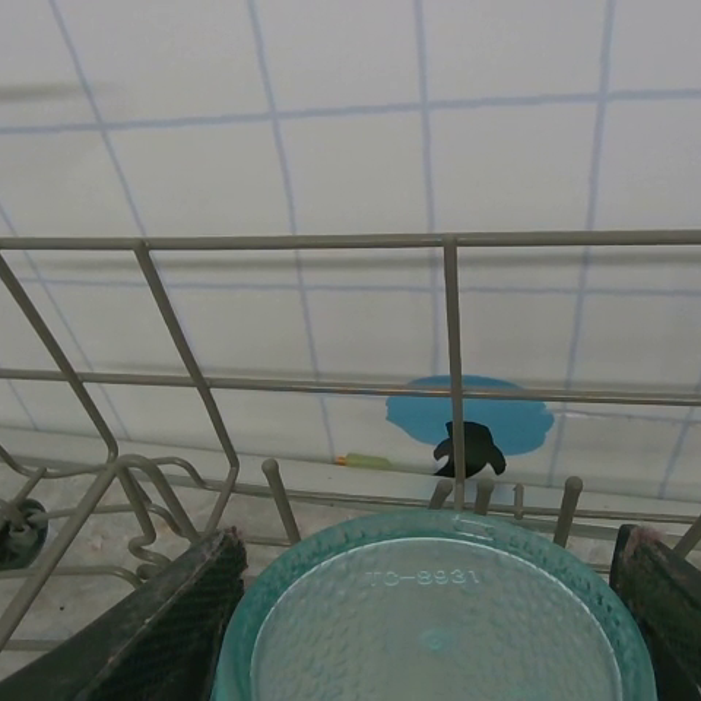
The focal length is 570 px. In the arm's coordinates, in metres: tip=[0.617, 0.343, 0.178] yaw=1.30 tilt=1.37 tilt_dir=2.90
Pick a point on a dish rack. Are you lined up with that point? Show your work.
Dish rack: pixel (10, 546)
Spot straight below the gripper: (426, 560)
Gap right in the image ≈ -0.211 m
Gap up in the image ≈ 0.098 m
Image right, in the arm's axes = (cos(yaw), sin(yaw)) = (cos(1.30), sin(1.30)) = (0.267, 0.964)
Image up, in the arm's axes = (-sin(yaw), cos(yaw)) = (-0.964, 0.267)
Move = gap right × image right + gap up × image up = -0.211 × (0.267, 0.964) + 0.098 × (-0.964, 0.267) = (-0.151, -0.177) m
New position = tip + move = (0.617, 0.343) + (-0.151, -0.177) = (0.466, 0.166) m
Length of the move = √((-0.151)² + (-0.177)²) = 0.233 m
Lined up (within 0.02 m)? 0.233 ≥ 0.02, so no
